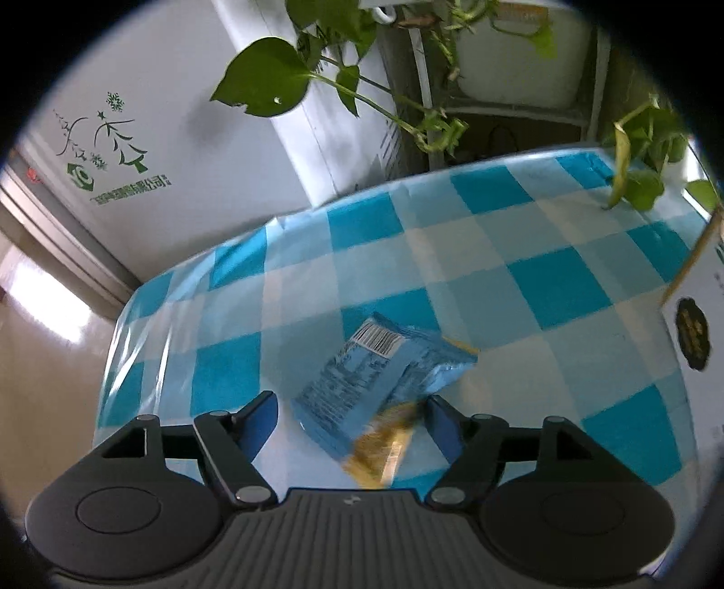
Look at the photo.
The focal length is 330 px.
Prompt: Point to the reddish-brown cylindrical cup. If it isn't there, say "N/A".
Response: N/A

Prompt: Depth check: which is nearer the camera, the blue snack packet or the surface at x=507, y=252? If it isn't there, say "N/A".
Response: The blue snack packet

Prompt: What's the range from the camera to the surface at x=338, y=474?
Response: 15.3 cm

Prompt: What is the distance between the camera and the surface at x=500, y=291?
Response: 19.0 cm

